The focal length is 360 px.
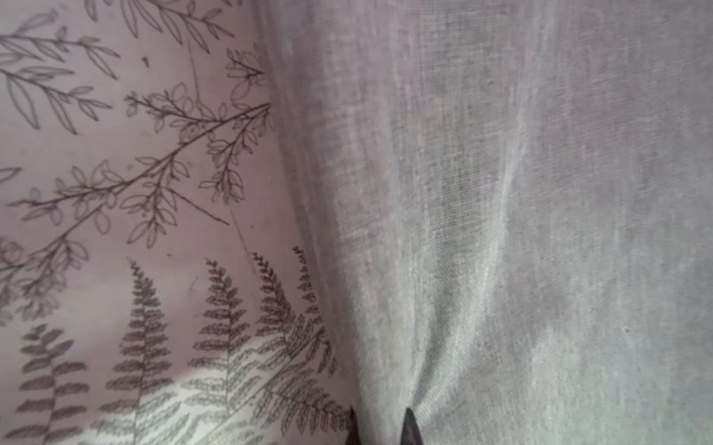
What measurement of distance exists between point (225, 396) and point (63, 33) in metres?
0.09

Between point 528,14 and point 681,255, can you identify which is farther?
point 681,255

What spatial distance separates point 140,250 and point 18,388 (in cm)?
3.6

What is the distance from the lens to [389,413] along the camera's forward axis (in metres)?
0.09

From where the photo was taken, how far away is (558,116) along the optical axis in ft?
0.33

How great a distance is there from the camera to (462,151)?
0.294ft

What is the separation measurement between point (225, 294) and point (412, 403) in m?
0.07

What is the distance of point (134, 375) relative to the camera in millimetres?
100

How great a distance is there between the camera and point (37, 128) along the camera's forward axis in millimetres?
87

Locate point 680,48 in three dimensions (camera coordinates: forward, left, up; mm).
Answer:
(110, -109, 55)

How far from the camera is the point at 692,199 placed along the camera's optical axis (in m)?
0.12

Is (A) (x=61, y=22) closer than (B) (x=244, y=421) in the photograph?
Yes

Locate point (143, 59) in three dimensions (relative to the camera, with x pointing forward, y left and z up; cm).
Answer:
(9.3, 5.1, 3.8)

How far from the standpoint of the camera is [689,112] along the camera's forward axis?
11.2 centimetres

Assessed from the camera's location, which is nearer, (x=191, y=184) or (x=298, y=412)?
(x=191, y=184)

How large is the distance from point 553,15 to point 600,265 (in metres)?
0.07

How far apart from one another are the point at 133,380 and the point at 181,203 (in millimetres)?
44

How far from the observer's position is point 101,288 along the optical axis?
3.75 inches

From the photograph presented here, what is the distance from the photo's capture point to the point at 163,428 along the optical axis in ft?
0.34

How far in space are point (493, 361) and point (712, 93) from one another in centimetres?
11.7

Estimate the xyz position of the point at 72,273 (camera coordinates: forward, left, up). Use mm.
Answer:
(93, 66, -11)
